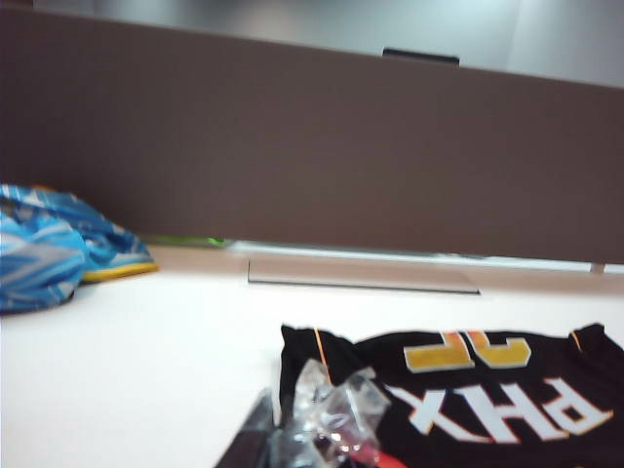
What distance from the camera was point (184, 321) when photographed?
531 millimetres

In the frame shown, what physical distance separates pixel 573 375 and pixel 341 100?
1.595 feet

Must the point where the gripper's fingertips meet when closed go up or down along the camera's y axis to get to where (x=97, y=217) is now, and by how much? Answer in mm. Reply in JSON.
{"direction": "up", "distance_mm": 63}

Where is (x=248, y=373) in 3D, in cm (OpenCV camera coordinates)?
(-7.3, 14.0, 44.8)

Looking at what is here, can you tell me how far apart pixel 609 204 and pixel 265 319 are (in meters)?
0.68

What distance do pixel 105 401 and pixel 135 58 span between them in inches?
18.89

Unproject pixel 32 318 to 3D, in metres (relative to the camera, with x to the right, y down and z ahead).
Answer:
(-0.324, 0.094, 0.501)

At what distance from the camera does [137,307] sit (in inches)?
21.66

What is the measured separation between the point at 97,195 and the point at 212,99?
0.791 ft

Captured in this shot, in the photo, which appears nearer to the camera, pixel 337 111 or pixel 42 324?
pixel 42 324

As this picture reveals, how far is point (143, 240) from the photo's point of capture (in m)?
0.75

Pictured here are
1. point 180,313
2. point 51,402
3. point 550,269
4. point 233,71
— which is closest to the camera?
point 51,402

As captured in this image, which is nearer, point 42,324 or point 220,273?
point 42,324

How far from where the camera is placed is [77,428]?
355 mm

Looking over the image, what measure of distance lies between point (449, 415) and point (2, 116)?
0.72m

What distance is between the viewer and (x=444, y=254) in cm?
85.2

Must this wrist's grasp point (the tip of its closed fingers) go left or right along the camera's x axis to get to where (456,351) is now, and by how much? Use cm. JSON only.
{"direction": "right", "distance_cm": 15.5}

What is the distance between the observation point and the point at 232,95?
2.210 feet

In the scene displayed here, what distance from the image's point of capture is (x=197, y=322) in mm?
532

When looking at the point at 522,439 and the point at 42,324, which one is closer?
the point at 522,439

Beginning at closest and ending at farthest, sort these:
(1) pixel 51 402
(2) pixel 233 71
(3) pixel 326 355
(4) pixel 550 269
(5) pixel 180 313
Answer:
1. (1) pixel 51 402
2. (3) pixel 326 355
3. (5) pixel 180 313
4. (2) pixel 233 71
5. (4) pixel 550 269

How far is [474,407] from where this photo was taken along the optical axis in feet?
1.40

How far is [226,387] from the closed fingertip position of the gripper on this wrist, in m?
0.35

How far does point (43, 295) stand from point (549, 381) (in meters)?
0.57

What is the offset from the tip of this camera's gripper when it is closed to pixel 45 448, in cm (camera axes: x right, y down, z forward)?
(-19.8, 12.2, 23.8)

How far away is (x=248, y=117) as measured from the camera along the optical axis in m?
0.69

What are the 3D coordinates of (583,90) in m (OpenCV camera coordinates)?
(0.433, -0.239, 0.732)
